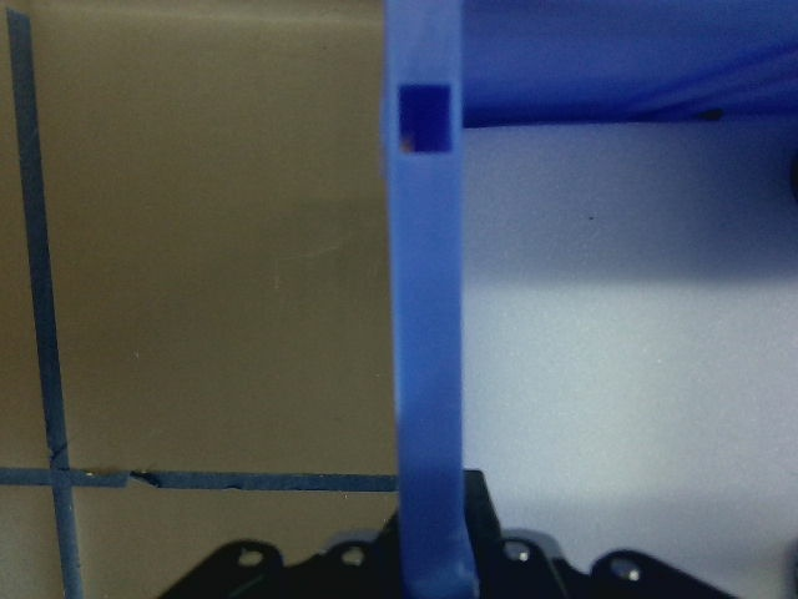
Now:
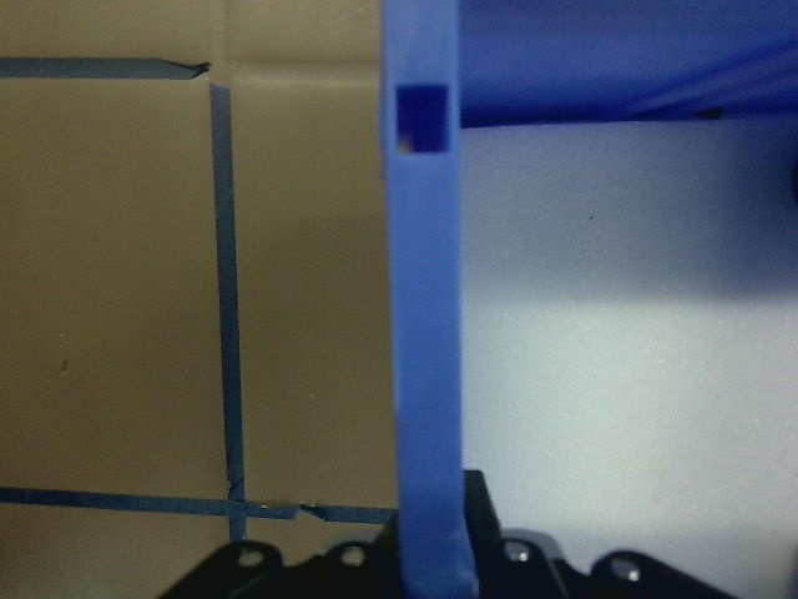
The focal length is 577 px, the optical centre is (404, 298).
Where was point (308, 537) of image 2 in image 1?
[140, 505]
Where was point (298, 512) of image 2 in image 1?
[129, 479]
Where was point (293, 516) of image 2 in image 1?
[123, 483]
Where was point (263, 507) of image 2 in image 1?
[90, 475]
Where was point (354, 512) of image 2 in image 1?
[188, 477]
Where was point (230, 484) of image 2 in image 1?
[51, 452]
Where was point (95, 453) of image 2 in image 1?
out of view
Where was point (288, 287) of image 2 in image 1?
[105, 239]
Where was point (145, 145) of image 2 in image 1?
out of view
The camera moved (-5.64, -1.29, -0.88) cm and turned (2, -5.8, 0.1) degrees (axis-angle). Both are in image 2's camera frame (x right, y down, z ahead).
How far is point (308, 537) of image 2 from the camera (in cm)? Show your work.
Match in image 1: (140, 505)
Lens distortion: small
Corrected for the turn = (140, 505) rotated by (-2, 5.8, -0.1) degrees = (205, 520)
Disparity in x = 205 − 308 = -103 px
Pixels from centre = 205 − 404 = -199 px
Depth = (focal length × move right − pixels from centre × move ahead) ÷ disparity = (577 × (-5.64) − (-199) × (-0.88)) ÷ (-103) = (-3254.28 − 175.12) ÷ (-103) = -3429.4 ÷ (-103) = 33.3 cm
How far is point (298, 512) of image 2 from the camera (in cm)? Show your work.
Match in image 1: (129, 479)
Lens distortion: small
Corrected for the turn = (129, 479) rotated by (-2, 5.8, -0.1) degrees = (195, 494)
Disparity in x = 195 − 298 = -103 px
Pixels from centre = 195 − 404 = -209 px
Depth = (focal length × move right − pixels from centre × move ahead) ÷ disparity = (577 × (-5.64) − (-209) × (-0.88)) ÷ (-103) = (-3254.28 − 183.92) ÷ (-103) = -3438.2 ÷ (-103) = 33.4 cm
